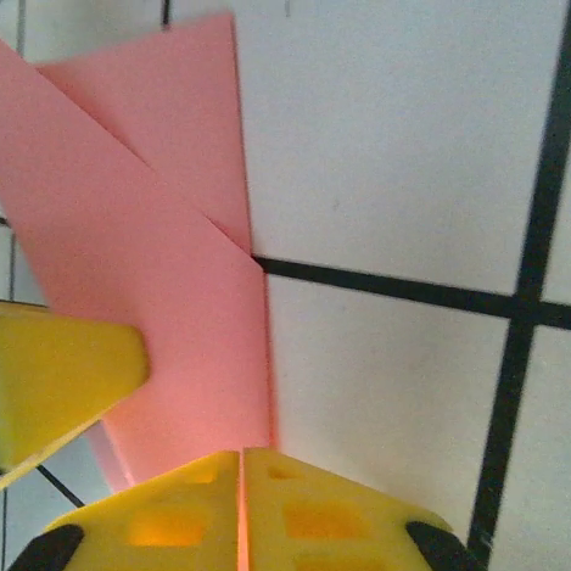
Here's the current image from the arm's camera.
1. How much space is there between your fingertips and the folded layers at (150, 268)? No need to be exact.
roughly 6 cm
